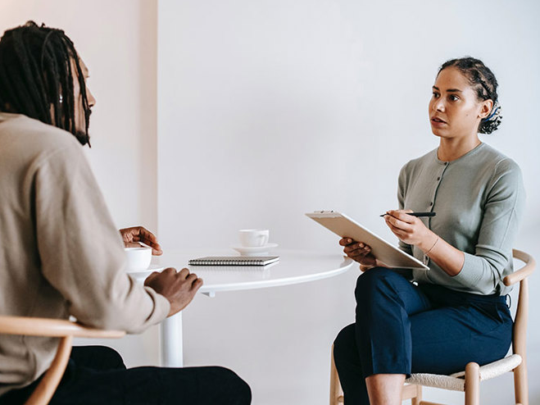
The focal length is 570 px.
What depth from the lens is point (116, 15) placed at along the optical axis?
2439mm

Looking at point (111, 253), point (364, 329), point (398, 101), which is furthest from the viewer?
point (398, 101)

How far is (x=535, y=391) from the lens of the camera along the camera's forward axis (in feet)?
7.53

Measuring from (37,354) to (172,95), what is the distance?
1.62 metres

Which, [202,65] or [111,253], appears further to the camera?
[202,65]

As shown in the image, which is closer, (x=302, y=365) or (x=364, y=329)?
(x=364, y=329)

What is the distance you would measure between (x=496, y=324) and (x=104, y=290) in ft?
3.84

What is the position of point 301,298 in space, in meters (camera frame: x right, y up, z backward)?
(0.13, -0.40, -2.39)

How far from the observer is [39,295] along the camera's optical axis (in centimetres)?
91

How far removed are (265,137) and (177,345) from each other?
1.07m

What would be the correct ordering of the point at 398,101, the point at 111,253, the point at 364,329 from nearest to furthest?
the point at 111,253, the point at 364,329, the point at 398,101

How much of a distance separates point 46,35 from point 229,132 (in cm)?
137

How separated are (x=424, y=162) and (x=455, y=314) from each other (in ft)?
1.94

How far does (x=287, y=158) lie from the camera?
7.71ft

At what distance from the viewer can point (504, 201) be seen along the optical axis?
5.38ft

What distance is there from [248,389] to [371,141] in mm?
1428

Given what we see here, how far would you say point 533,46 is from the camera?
7.37ft

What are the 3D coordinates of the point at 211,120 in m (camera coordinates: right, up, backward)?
(-0.24, 0.34, -2.37)

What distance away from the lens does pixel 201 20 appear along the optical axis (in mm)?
2353

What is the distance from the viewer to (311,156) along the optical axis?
2339 mm

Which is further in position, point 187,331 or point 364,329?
point 187,331

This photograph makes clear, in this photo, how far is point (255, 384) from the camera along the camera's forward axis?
7.91 feet

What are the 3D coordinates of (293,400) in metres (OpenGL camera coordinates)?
(0.10, -0.83, -2.40)
